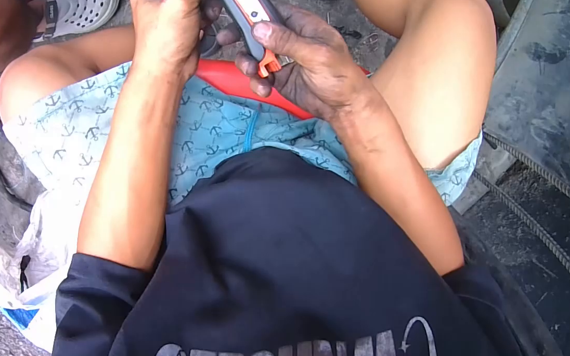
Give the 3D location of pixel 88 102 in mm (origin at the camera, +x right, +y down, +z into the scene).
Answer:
(-183, -79, 260)

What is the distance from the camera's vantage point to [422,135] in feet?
1.009

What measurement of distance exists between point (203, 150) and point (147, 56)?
0.134 metres

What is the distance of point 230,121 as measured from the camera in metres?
0.355

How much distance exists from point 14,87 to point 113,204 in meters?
0.168

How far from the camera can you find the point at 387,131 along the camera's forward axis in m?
0.270

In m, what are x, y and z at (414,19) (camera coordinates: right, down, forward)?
(0.153, -0.185, 0.314)

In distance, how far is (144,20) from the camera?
20.6 cm

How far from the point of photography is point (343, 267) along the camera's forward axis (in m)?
0.247

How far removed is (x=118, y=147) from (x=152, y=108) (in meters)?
0.043

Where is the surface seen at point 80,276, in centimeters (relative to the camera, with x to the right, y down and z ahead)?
(-17.8, 8.2, 22.8)

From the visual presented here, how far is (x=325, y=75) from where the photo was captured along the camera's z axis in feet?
0.771

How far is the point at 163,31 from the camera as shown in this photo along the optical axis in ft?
0.672

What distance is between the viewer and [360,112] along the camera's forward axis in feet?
0.870

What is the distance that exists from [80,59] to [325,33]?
26.6cm

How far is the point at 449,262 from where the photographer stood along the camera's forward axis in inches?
10.91

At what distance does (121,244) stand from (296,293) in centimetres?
15.5
